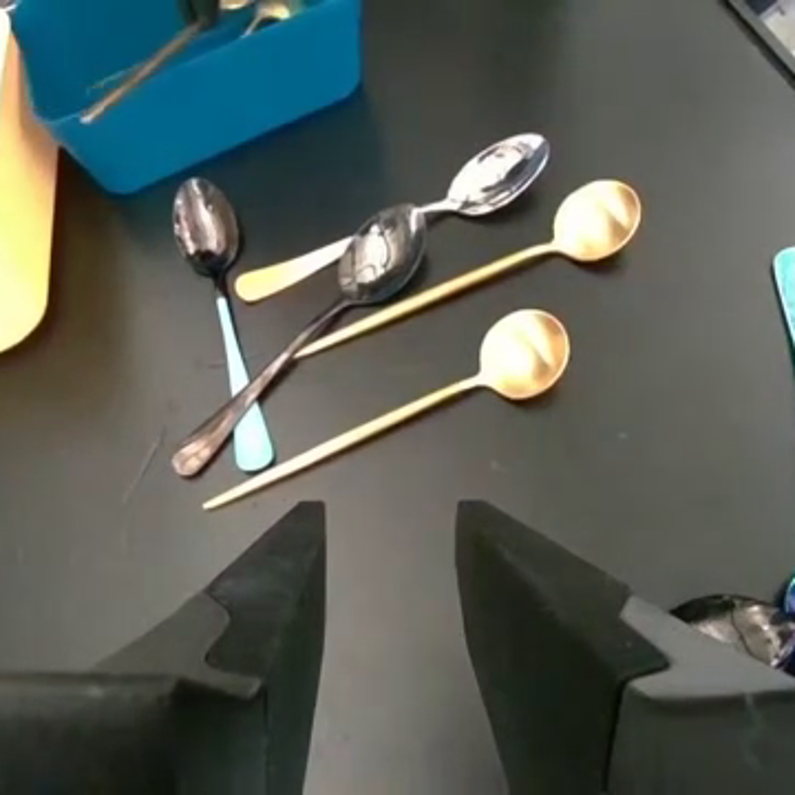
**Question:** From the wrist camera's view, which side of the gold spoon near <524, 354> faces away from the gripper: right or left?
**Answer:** Right.

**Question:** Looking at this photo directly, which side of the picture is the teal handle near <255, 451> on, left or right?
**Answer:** Left.

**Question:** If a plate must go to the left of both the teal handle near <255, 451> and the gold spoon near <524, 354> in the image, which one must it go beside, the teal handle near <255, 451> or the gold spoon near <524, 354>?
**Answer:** The teal handle.

